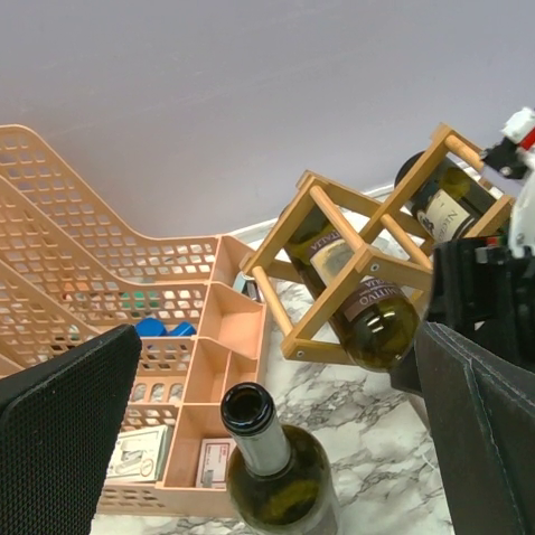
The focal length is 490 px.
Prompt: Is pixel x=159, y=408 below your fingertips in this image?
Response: yep

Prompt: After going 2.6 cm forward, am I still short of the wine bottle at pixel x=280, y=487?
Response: nope

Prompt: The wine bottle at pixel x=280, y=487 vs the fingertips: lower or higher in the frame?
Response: lower

